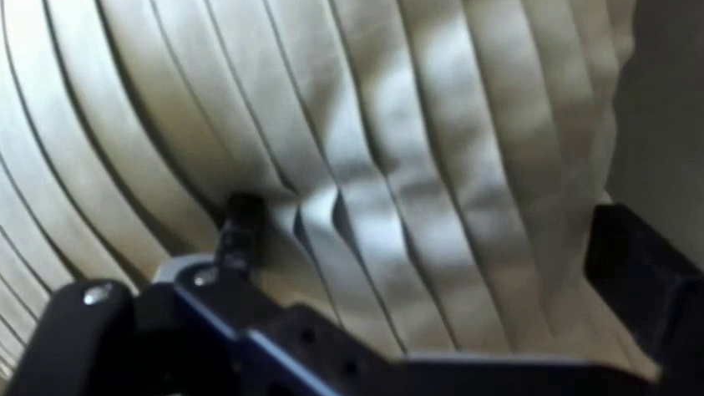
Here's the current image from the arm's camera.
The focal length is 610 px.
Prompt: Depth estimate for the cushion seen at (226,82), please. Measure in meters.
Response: 0.129

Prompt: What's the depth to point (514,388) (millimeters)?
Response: 94

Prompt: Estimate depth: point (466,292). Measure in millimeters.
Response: 155

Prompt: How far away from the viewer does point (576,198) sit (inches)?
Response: 6.1

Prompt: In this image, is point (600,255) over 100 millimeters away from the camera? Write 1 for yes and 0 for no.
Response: 1

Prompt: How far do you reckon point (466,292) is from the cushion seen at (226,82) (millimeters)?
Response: 77

